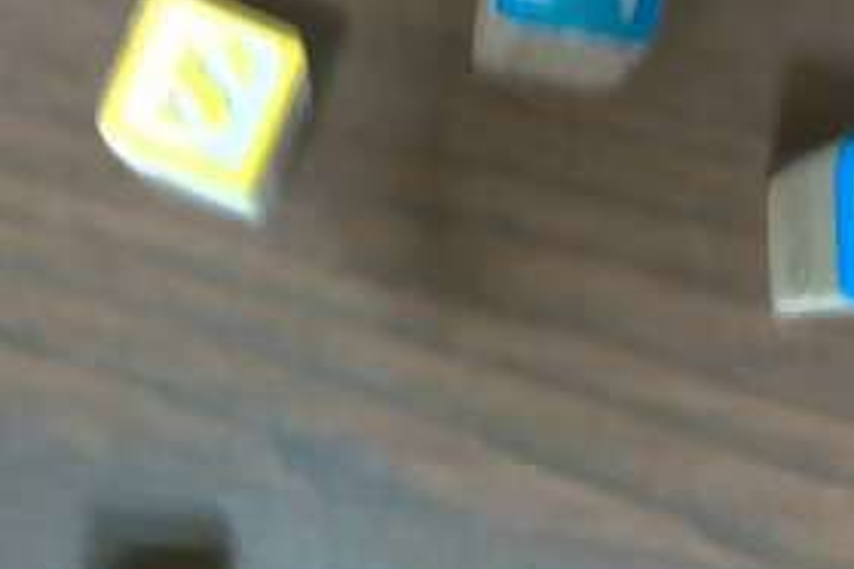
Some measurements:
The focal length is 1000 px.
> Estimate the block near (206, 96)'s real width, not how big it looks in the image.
0.033 meters
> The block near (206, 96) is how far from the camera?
0.176 meters
